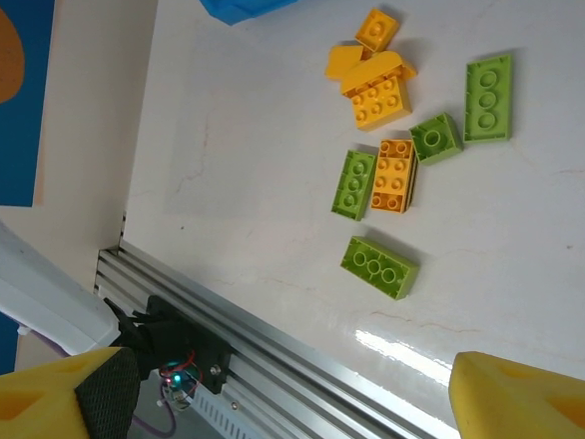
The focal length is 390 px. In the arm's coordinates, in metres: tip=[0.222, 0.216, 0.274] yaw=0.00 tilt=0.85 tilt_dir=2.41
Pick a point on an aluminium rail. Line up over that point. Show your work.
Aluminium rail: pixel (270, 358)
Going straight down, the gripper lands at: (518, 287)
Error right in the image ≈ -0.267 m
Error up in the image ≈ -0.102 m
Image right, in the arm's axes = (cos(yaw), sin(yaw)) = (cos(0.00), sin(0.00)) = (1.000, 0.000)
Image up, in the arm's axes = (-sin(yaw), cos(yaw)) = (0.000, 1.000)
Move = error right × image right + error up × image up = -0.267 × (1.000, 0.000) + (-0.102) × (0.000, 1.000) = (-0.267, -0.102) m
Target = tip + move = (0.222, 0.216) + (-0.267, -0.102) = (-0.045, 0.114) m
Distance to move = √((-0.267)² + (-0.102)²) = 0.286 m
Lined up before moving (within 0.02 m)? 0.286 ≥ 0.02, so no
